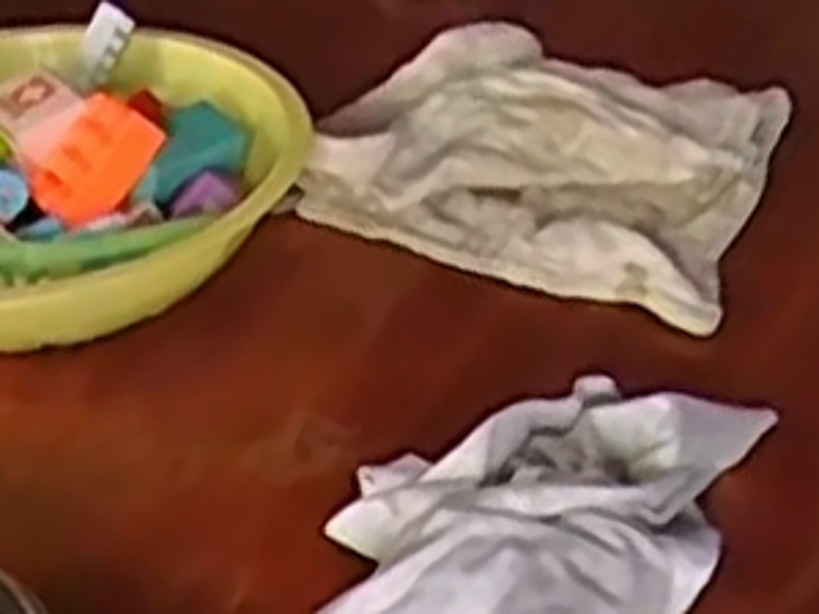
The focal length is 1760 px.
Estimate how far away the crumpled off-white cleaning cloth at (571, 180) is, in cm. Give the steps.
Endpoints: (329, 114), (742, 226)
Real size ≈ 20.7 cm
Size in pixels = √((742 - 329)² + (226 - 114)²) = 428 px
Depth = focal length · real size / size in pixels = 1760 · 20.7 / 428 = 85.1 cm
